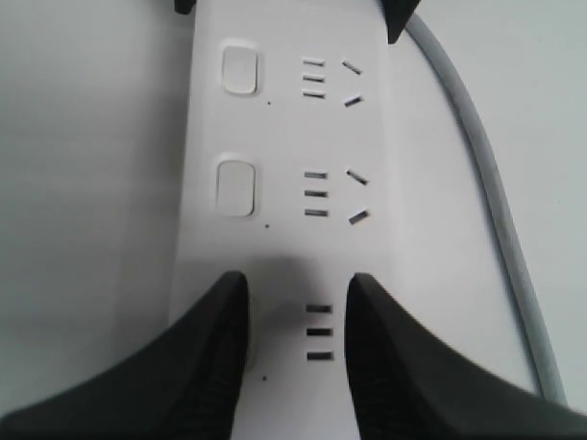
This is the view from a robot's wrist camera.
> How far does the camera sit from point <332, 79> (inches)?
6.4 in.
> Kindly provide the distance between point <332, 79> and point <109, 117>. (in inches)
3.2 in.
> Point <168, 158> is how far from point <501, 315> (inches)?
5.8 in.
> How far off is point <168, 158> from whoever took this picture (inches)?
6.8 in.
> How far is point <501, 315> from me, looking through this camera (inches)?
7.9 in.
